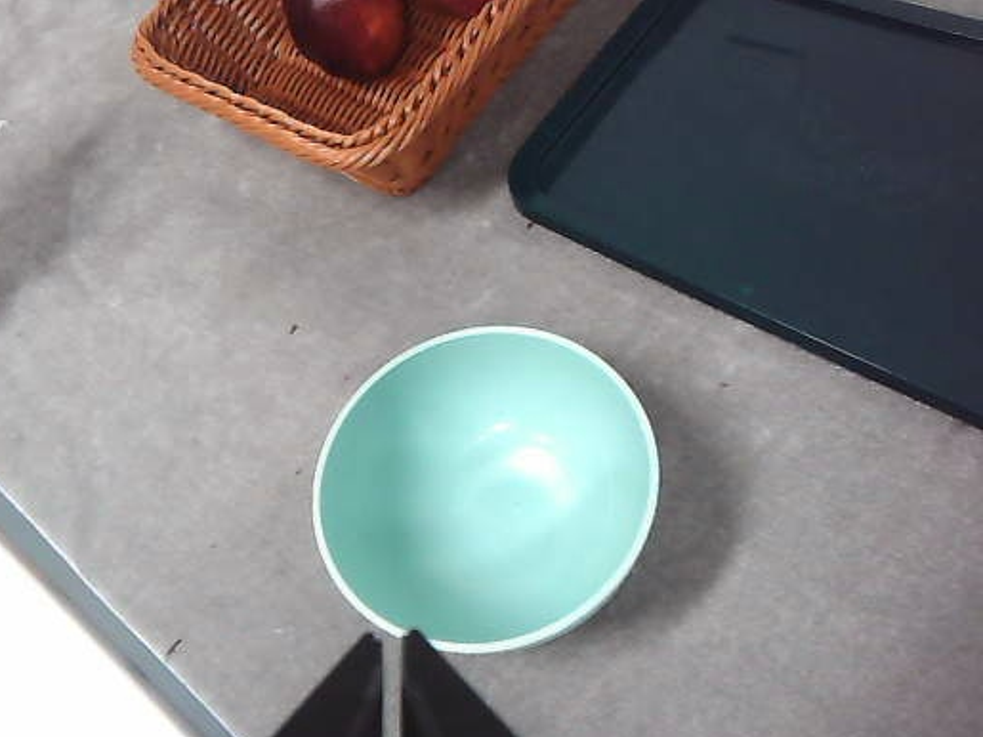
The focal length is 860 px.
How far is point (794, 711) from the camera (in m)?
0.283
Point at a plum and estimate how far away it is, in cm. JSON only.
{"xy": [348, 27], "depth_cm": 42.1}
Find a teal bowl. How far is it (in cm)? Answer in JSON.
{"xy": [485, 487], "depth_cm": 34.7}
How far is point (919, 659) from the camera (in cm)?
27.8
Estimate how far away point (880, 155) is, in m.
0.350
